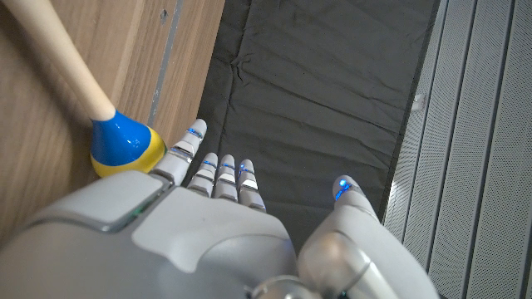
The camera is 116 mm above the table.
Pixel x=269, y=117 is 213 mm above the table.
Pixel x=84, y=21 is 0 mm above the table.
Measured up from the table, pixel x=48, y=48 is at 15 mm.
